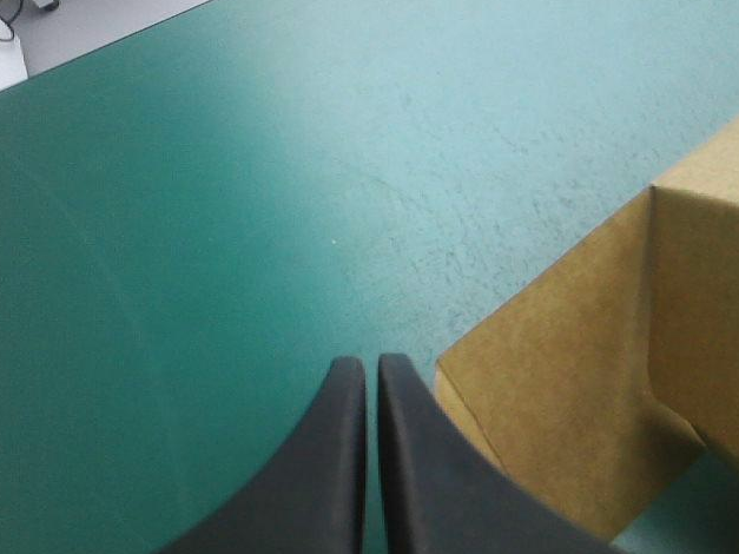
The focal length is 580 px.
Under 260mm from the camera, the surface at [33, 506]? No.
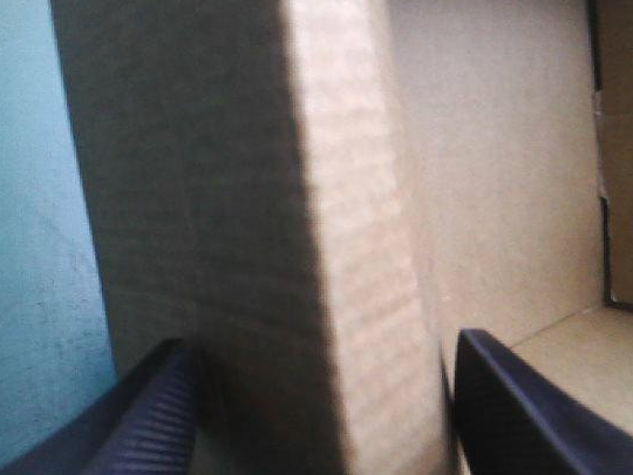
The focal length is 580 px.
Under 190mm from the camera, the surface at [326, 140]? Yes.
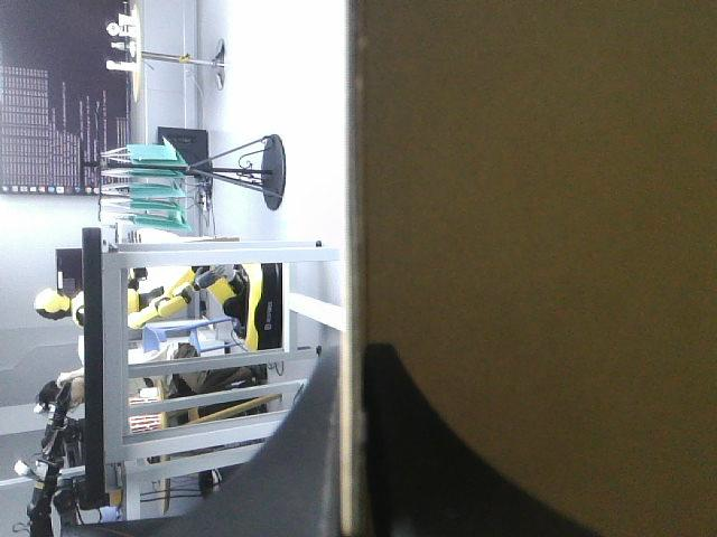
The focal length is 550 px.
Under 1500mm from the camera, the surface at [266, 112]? No.
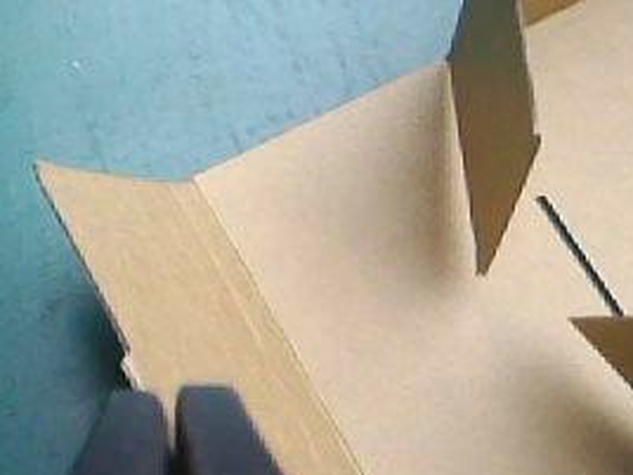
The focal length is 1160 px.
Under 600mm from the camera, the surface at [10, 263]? Yes.
